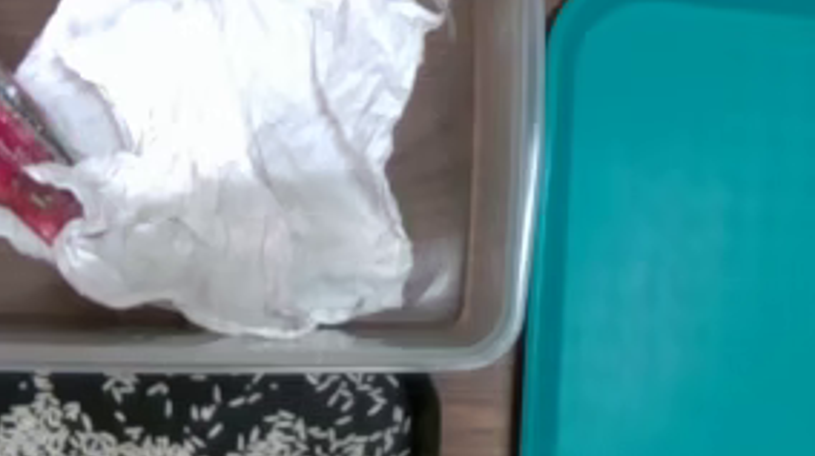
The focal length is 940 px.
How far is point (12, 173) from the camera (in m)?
0.34
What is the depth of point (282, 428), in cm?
37.9
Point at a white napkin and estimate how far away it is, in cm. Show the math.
Location: (216, 70)
Edges: (19, 81), (382, 168)
Span in the image = √((382 − 19)² + (168 − 81)²) = 373 px
Physical span ≈ 14.7 cm
Depth = focal length × physical span / span in the image = 940 × 14.7 / 373 = 37.0 cm
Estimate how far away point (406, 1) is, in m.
0.40
